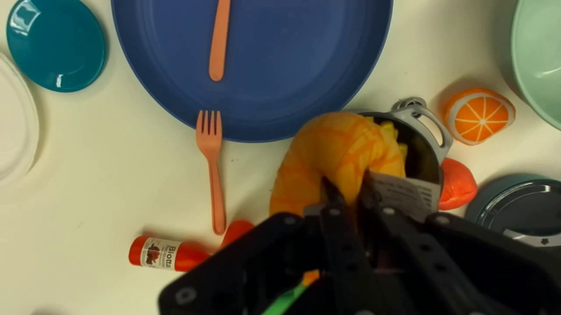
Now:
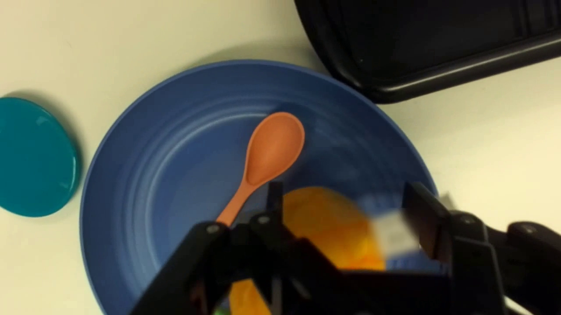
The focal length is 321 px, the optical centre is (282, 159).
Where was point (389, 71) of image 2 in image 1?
out of view
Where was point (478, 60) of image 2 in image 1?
out of view
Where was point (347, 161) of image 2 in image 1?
out of view
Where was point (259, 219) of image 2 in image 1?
on the gripper
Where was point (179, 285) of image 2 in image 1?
on the gripper
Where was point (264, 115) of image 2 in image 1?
out of view
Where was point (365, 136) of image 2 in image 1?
out of view
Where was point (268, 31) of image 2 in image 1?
out of view
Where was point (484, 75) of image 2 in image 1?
out of view
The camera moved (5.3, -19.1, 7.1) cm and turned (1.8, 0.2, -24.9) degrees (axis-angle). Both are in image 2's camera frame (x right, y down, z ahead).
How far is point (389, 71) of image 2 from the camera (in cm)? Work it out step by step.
Match in image 1: out of view, so can't triangulate
Depth by eye ≈ 21.7 cm
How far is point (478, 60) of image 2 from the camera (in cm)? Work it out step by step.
Match in image 1: out of view, so can't triangulate
Depth by eye ≈ 19.4 cm
